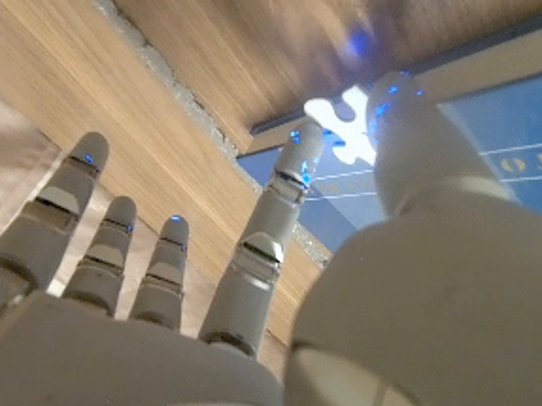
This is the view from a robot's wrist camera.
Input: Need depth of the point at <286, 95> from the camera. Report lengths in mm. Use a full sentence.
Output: Looking through the camera, the point at <286, 95> is about 198 millimetres away.
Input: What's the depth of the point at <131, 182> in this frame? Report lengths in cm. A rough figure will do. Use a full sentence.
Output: From where the picture was taken, the point at <131, 182> is about 41 centimetres away.
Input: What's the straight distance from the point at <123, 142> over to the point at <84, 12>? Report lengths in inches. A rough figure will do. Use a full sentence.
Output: Between the point at <123, 142> and the point at <84, 12>, the distance is 5 inches.
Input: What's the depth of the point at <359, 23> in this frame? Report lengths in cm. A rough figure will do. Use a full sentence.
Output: The estimated depth of the point at <359, 23> from the camera is 15 centimetres.
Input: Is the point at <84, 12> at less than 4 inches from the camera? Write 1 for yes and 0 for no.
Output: 0
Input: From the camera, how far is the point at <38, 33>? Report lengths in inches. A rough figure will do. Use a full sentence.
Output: Looking through the camera, the point at <38, 33> is about 10 inches away.
